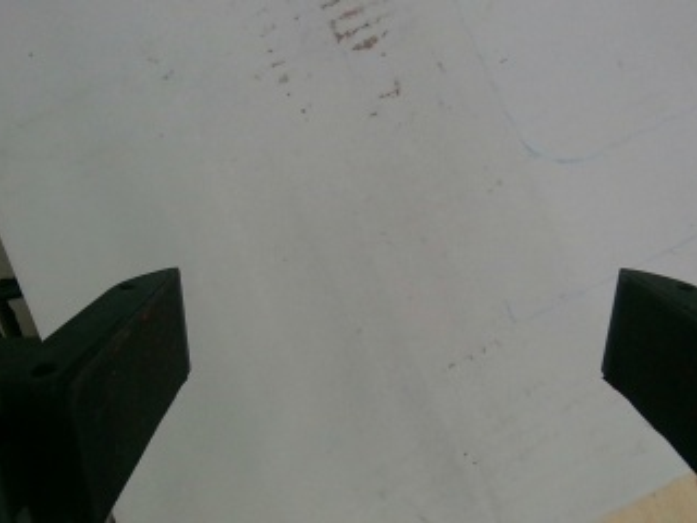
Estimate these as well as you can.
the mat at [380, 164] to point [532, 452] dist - 189 mm
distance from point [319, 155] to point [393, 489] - 196 mm
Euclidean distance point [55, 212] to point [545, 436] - 310 mm
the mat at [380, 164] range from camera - 281 mm
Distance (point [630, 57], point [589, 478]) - 258 mm
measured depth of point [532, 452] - 272 mm
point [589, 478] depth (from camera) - 273 mm
